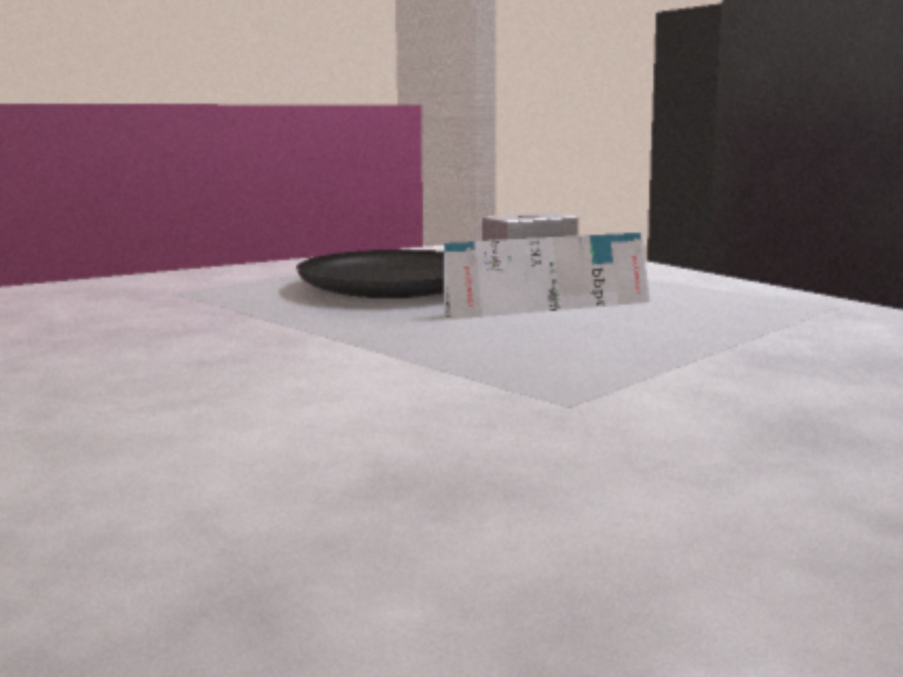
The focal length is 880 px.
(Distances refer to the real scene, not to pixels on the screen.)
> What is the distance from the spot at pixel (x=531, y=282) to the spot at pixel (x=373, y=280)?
151mm
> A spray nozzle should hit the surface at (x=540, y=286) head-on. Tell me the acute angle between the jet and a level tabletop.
17 deg
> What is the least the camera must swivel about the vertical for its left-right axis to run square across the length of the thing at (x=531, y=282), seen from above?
71 deg
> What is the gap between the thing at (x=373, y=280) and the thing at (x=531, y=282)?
31mm
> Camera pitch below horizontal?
14 deg
